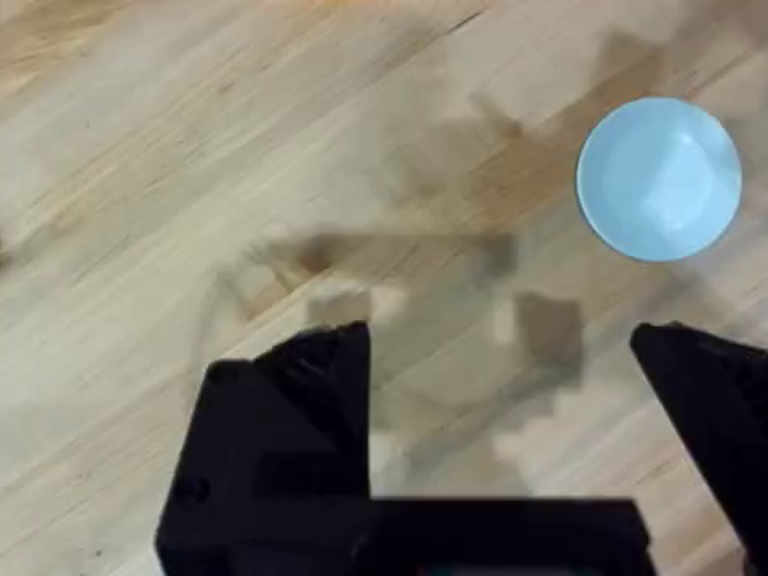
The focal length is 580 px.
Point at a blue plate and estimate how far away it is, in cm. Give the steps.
Position in the image: (660, 160)
Opposite edges: (576, 180), (741, 180)
Size in pixels = 741 - 576 = 165 px
True size ≈ 11.5 cm
Distance = focal length * true size / size in pixels = 580 * 11.5 / 165 = 40.4 cm
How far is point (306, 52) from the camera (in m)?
0.414
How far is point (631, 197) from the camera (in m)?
0.410
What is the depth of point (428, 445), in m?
0.411
